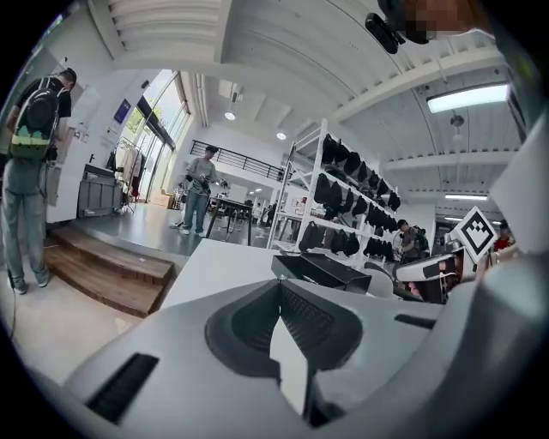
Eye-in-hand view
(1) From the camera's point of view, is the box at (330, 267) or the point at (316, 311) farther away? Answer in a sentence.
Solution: Comparing the box at (330, 267) and the point at (316, 311), the more distant object is the box at (330, 267).
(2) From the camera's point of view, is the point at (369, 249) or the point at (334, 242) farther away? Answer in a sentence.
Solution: Comparing the point at (369, 249) and the point at (334, 242), the more distant object is the point at (369, 249).
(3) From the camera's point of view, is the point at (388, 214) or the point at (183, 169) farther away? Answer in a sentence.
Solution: Comparing the point at (388, 214) and the point at (183, 169), the more distant object is the point at (183, 169).
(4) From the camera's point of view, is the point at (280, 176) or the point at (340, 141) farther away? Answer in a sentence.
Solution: Comparing the point at (280, 176) and the point at (340, 141), the more distant object is the point at (280, 176).
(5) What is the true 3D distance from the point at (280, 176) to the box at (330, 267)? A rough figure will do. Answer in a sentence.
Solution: The distance from the point at (280, 176) to the box at (330, 267) is 6.4m.
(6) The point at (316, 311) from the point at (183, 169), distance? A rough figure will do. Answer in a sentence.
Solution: The segment joining the point at (316, 311) and the point at (183, 169) has a length of 6.9m.
